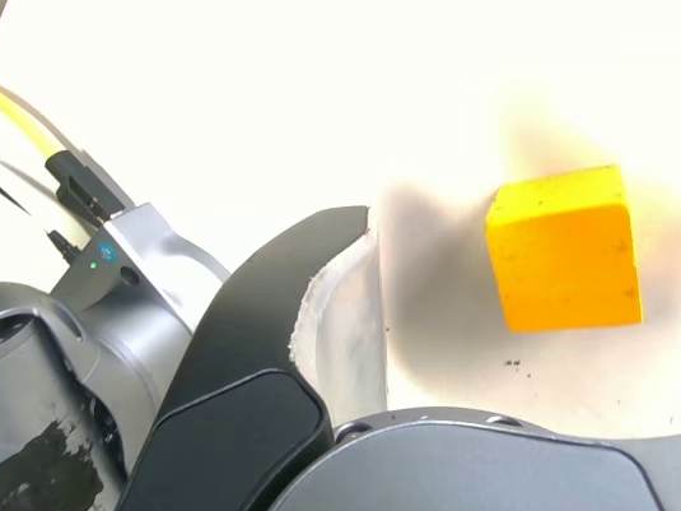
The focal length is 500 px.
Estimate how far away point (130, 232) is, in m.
0.23
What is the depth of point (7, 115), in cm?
23.8
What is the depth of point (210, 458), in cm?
6.4
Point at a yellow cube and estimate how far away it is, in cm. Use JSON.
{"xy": [559, 231], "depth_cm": 14.3}
